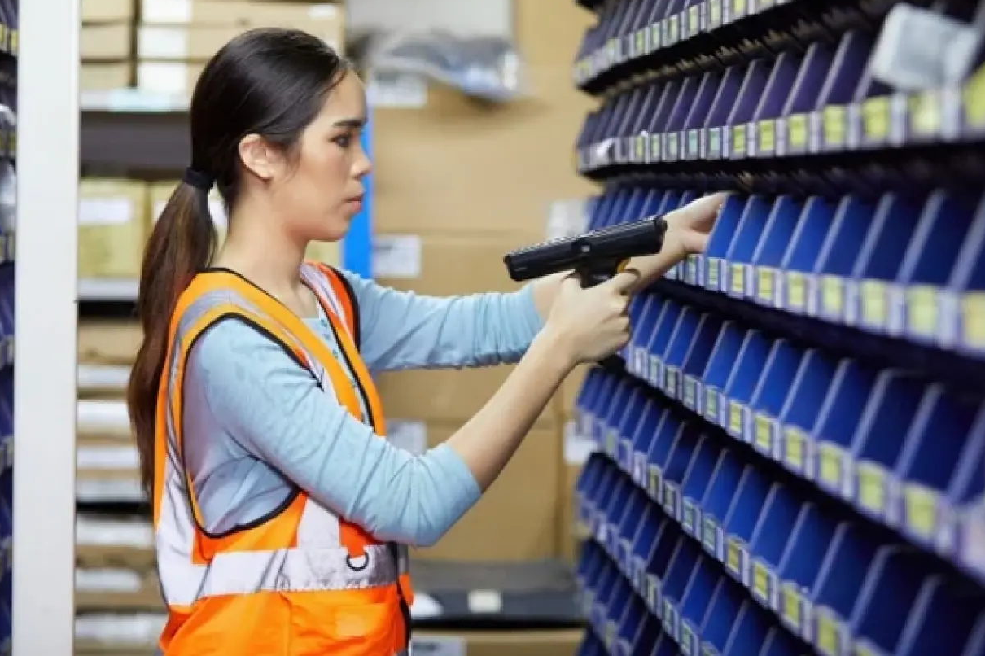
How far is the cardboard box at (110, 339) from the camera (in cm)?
514.1
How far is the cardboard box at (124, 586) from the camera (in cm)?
507.0
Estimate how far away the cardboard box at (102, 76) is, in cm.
506.2
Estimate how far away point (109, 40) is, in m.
5.074
